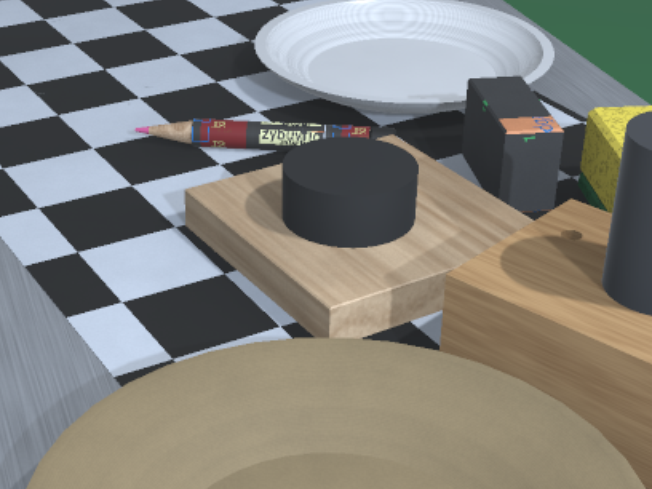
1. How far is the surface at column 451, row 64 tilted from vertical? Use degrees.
90 degrees
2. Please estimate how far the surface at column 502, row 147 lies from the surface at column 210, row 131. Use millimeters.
118mm
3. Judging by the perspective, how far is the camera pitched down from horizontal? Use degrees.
29 degrees
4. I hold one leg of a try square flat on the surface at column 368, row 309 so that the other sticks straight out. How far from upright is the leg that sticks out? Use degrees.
90 degrees
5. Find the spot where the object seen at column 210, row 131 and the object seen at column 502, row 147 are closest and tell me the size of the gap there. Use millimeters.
26mm
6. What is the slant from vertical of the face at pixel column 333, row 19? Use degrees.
56 degrees
